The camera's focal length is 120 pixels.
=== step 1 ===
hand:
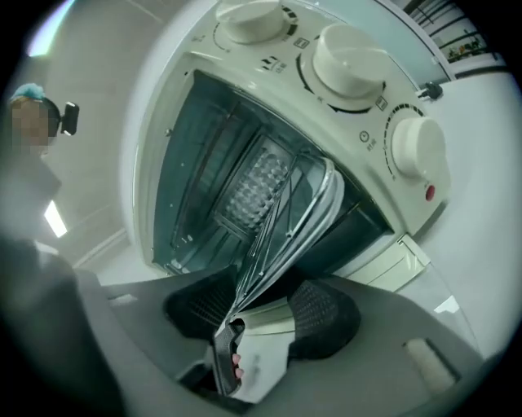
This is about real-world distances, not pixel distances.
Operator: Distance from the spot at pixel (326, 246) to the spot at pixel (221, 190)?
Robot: approx. 0.282 m
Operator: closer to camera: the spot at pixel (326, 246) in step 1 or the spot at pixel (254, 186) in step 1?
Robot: the spot at pixel (326, 246) in step 1
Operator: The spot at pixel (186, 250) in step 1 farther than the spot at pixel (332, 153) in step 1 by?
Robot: approx. 0.195 m
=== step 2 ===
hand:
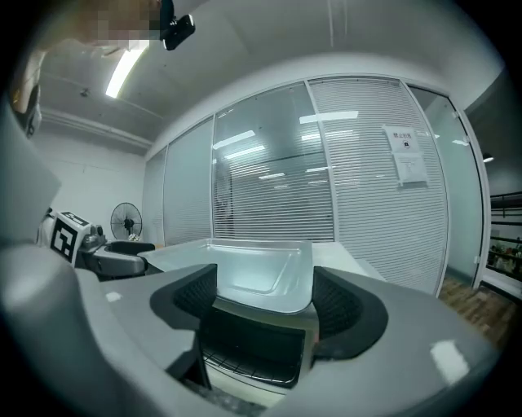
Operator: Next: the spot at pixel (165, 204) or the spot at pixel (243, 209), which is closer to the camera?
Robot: the spot at pixel (243, 209)
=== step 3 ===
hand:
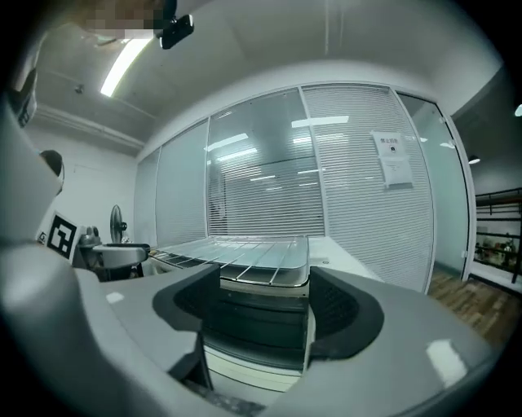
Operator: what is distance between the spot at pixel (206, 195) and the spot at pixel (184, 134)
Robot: approx. 1.030 m
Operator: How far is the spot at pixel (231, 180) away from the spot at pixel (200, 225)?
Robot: approx. 0.576 m
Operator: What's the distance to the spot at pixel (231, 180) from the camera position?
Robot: approx. 1.099 m
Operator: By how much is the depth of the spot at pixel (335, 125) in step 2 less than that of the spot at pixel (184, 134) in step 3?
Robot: 0.615 m
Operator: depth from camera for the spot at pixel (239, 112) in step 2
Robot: approx. 1.104 m
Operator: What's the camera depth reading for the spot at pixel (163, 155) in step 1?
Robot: approx. 0.093 m
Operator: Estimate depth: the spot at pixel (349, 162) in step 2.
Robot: approx. 0.725 m
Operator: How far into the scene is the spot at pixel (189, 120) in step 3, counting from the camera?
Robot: approx. 1.368 m
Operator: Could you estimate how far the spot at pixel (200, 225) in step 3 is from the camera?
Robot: approx. 1.199 m
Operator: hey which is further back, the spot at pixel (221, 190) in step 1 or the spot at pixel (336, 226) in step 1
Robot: the spot at pixel (221, 190) in step 1
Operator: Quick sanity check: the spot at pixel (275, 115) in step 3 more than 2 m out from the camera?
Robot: no
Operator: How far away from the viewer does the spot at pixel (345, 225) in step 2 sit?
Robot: approx. 0.728 m
